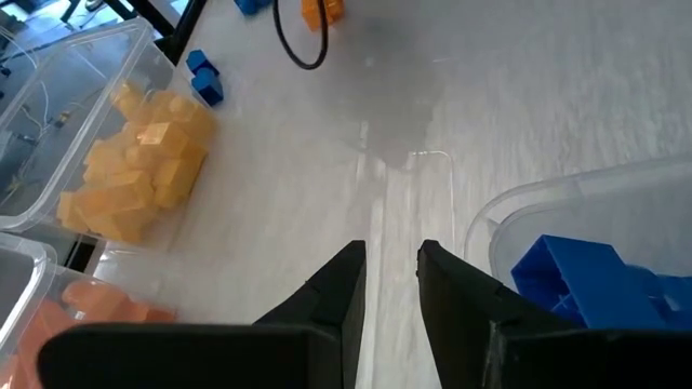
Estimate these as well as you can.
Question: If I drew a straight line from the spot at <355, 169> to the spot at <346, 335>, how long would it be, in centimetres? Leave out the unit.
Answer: 32.1

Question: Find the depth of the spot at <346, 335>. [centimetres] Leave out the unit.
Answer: 6.5

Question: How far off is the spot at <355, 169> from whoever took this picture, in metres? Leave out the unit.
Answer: 0.382

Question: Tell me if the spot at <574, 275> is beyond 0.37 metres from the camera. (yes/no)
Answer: No.

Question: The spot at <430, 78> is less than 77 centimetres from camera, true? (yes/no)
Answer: Yes.

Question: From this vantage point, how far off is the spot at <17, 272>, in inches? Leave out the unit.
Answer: 15.3

